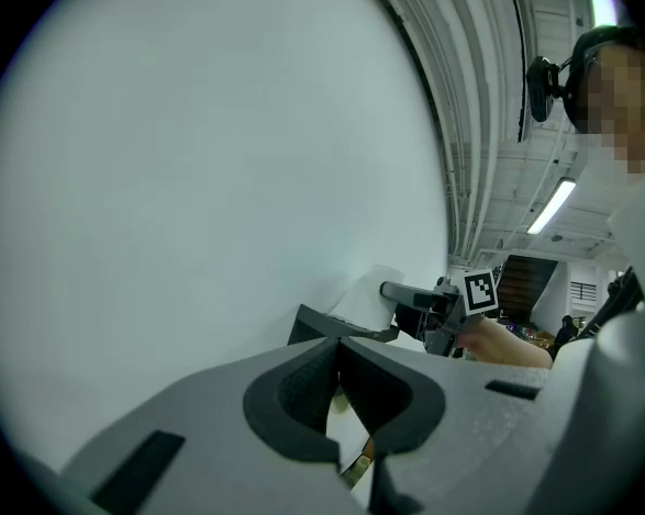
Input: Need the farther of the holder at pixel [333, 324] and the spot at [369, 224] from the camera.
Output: the spot at [369, 224]
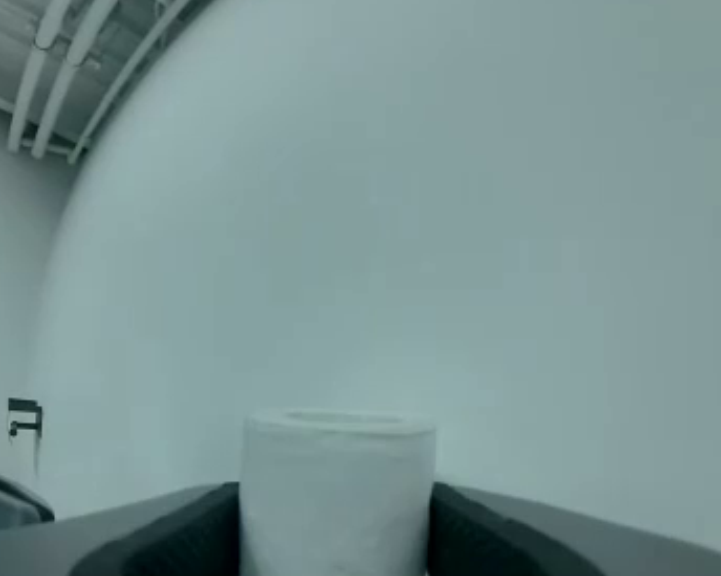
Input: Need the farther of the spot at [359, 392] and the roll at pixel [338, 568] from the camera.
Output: the spot at [359, 392]
